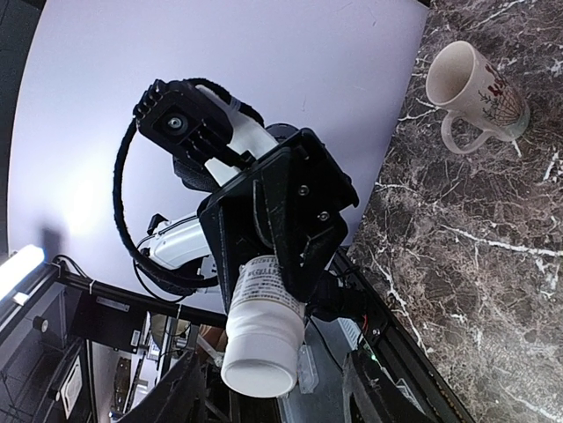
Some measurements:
Question: Find the real distance, not the image one, between the surface at (x=90, y=66) and the surface at (x=523, y=295).
Answer: 0.898m

Question: What distance is the surface at (x=171, y=397) from the camera at?
Answer: 0.065m

Question: How far does the camera sit from the surface at (x=90, y=66)?
Answer: 0.560m

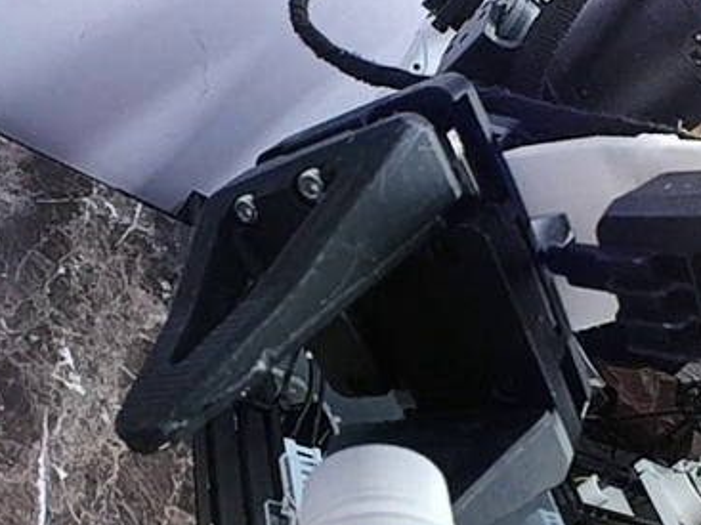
Question: Find the real distance, not the image one, between the surface at (x=694, y=195) and the surface at (x=493, y=350).
Answer: 0.062m

Question: What distance is the surface at (x=679, y=294) from the camera at?
Answer: 0.114m

Question: How far does the camera sit from the surface at (x=237, y=356)?
Answer: 0.108m

